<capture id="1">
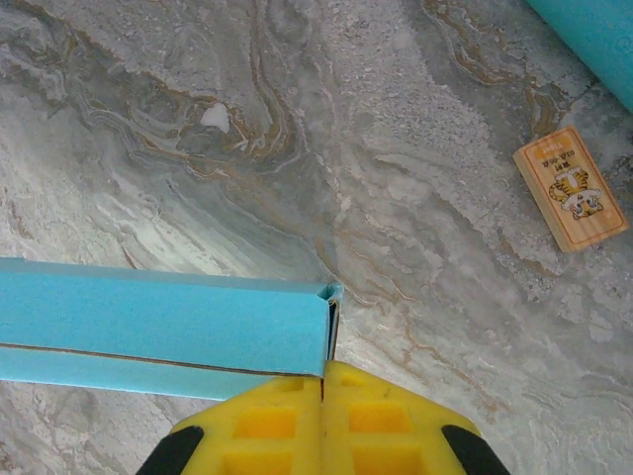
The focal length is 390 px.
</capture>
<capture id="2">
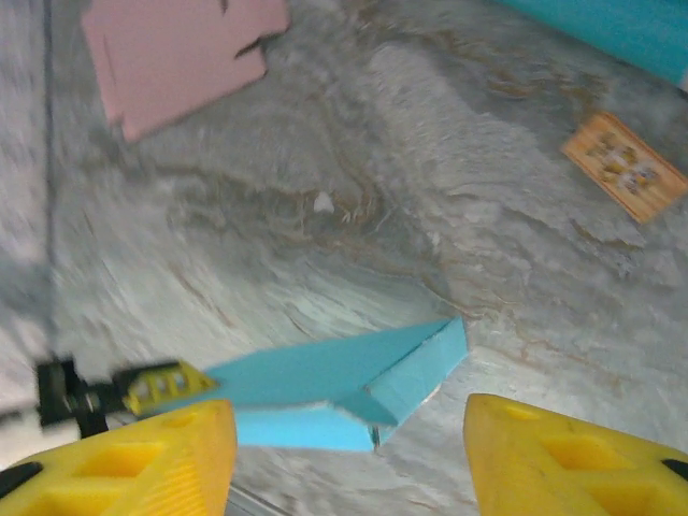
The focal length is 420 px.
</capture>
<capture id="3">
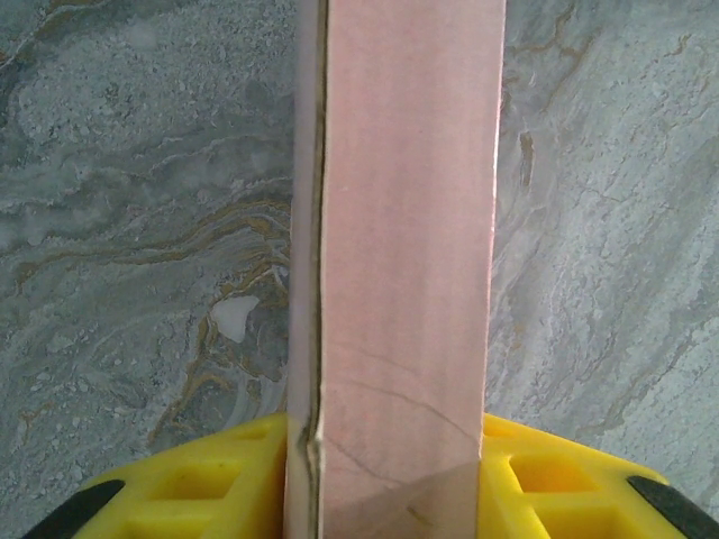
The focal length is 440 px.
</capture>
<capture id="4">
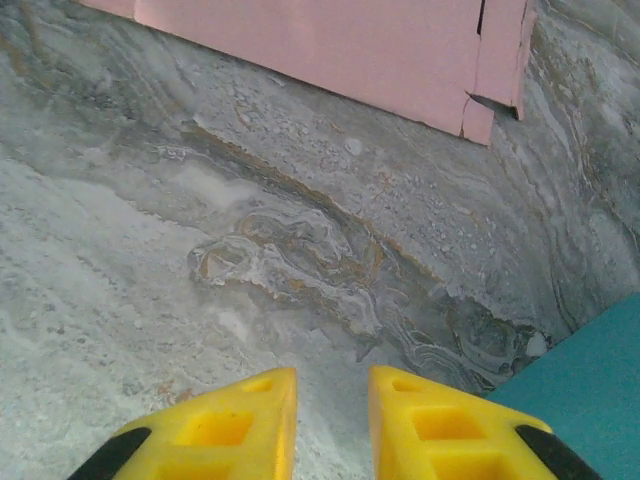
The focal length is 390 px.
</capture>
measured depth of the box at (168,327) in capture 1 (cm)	9.8
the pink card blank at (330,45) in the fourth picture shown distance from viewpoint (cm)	21.3
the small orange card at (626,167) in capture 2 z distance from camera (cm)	22.4
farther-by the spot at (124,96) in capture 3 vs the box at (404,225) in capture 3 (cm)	12.6
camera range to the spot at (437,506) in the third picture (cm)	6.5
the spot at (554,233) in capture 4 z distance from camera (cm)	28.1
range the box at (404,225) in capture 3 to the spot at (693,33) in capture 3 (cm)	22.8
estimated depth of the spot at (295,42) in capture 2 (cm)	36.6
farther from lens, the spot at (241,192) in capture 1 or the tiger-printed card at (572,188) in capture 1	spot at (241,192) in capture 1
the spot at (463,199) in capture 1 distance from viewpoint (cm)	22.0
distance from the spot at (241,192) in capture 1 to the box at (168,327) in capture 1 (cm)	15.9
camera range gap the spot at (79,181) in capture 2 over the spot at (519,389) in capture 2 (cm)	32.5
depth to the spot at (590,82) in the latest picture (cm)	32.7
